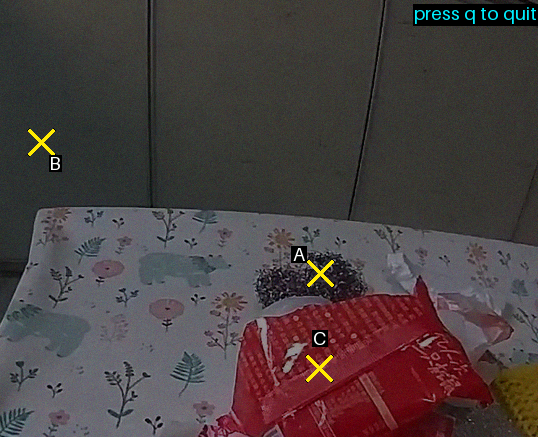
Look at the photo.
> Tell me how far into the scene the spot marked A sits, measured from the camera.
Maybe 30.7 cm.
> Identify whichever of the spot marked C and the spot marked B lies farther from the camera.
The spot marked B sits farther back.
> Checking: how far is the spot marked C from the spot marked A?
My estimate is 10.3 cm.
